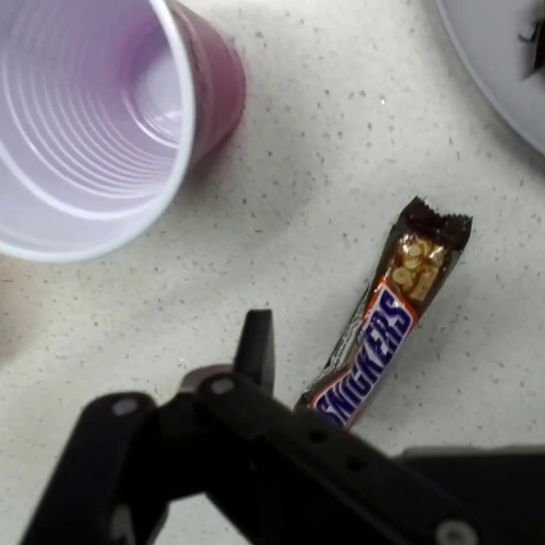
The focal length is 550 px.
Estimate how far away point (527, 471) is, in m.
0.089
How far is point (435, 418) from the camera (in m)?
0.294
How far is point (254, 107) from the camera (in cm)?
25.3
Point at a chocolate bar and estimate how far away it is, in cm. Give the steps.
Location: (429, 235)
Endpoints: (360, 299), (412, 328)
Span in the image = sqrt((412 - 360)^2 + (328 - 299)^2) = 60 px
True span ≈ 2.7 cm
Distance = focal length * true span / span in the image = 550 * 2.7 / 60 = 24.8 cm
